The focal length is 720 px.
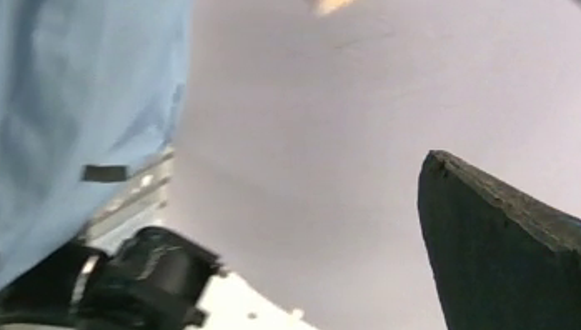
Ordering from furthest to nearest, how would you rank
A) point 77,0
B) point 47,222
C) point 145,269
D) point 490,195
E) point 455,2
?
1. point 455,2
2. point 145,269
3. point 47,222
4. point 77,0
5. point 490,195

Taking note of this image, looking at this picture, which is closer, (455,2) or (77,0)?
(77,0)

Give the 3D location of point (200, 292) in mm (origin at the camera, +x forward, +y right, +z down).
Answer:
(509, -64, 87)

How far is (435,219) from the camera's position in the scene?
144mm

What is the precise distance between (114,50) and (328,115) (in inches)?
15.54

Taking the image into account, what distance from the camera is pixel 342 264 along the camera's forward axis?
31.30 inches

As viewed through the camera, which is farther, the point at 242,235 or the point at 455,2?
the point at 242,235

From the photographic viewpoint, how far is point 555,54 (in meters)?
0.69

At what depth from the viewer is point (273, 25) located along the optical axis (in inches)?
29.45

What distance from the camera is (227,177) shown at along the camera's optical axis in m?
0.81

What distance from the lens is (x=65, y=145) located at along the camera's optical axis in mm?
379

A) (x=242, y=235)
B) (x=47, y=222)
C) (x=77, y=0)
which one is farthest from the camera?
(x=242, y=235)

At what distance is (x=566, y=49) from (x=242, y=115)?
1.074 ft

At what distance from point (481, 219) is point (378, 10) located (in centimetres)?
62.3

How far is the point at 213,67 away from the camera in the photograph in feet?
2.54

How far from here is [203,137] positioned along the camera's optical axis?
2.626 feet

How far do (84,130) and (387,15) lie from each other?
1.362 ft

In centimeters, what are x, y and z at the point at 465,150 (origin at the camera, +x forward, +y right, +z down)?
(73.4, 17.0, -1.6)

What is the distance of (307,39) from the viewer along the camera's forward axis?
0.74 meters

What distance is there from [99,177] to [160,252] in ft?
0.36

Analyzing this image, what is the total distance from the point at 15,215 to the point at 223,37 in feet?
1.38

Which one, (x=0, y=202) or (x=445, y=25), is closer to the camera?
(x=0, y=202)

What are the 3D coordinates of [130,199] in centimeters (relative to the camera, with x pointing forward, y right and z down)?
(74.5, -16.7, 3.5)
